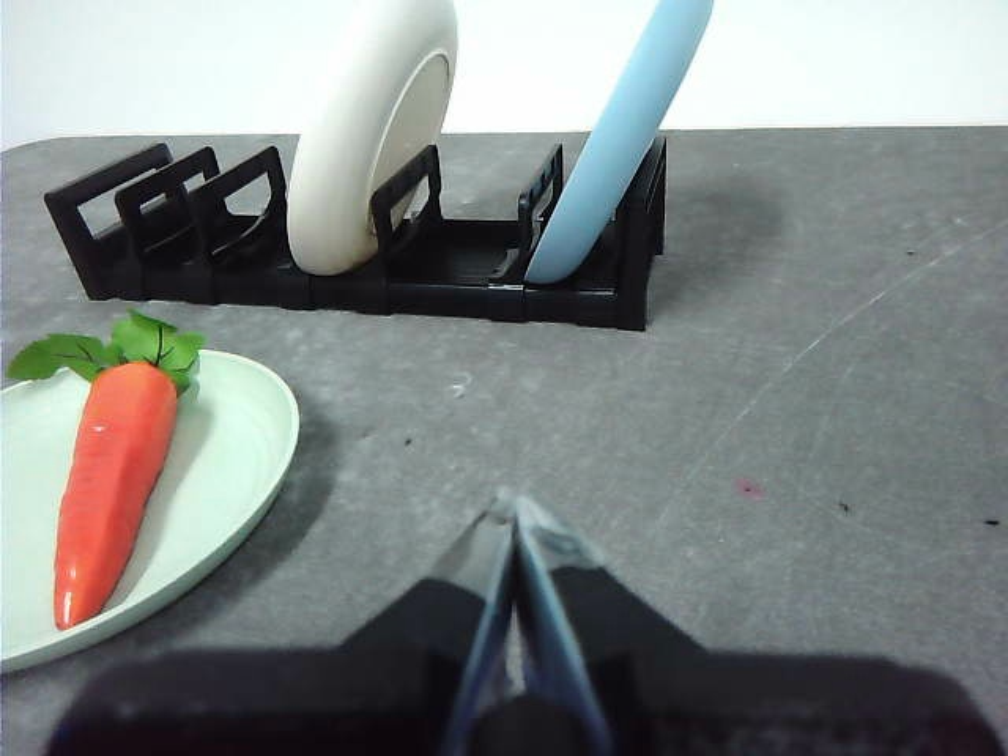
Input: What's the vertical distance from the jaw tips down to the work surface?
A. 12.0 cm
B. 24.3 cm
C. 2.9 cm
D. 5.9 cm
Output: A. 12.0 cm
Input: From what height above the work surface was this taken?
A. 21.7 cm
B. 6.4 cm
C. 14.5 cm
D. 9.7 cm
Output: A. 21.7 cm
